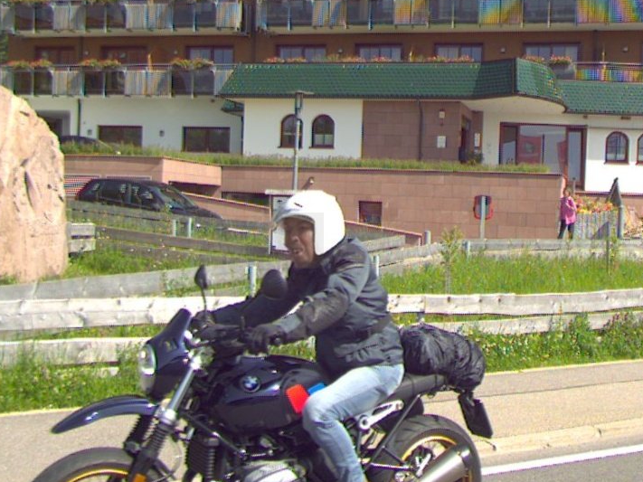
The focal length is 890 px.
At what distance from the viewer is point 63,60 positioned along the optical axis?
42.4 m

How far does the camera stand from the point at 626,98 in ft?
111

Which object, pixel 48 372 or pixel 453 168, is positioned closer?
pixel 48 372

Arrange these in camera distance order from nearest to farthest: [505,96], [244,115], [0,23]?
[505,96]
[244,115]
[0,23]

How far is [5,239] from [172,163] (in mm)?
17345

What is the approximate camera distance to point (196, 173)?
3001 centimetres

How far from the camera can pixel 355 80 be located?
106ft

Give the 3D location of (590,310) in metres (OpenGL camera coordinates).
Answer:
(2.99, -0.73, -9.67)

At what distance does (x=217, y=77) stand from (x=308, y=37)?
4.49 m

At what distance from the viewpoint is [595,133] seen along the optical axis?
34624 mm

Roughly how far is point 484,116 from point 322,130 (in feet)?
21.3

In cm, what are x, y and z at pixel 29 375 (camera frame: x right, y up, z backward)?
(-218, -97, -691)

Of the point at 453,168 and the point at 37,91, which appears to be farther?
the point at 37,91

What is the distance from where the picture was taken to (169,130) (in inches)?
1681

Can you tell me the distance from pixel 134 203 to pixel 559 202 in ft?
40.1

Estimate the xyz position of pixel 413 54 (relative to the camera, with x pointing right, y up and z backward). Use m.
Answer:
(3.69, 7.11, -35.00)

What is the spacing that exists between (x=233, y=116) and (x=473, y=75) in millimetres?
14073

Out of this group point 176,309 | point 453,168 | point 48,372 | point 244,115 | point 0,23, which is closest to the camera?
point 48,372

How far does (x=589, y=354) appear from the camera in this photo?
918cm

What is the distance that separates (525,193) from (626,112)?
29.9 feet

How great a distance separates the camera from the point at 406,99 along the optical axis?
107 ft

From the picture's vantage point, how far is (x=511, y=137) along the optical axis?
1377 inches

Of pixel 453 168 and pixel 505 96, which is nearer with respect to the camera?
pixel 453 168
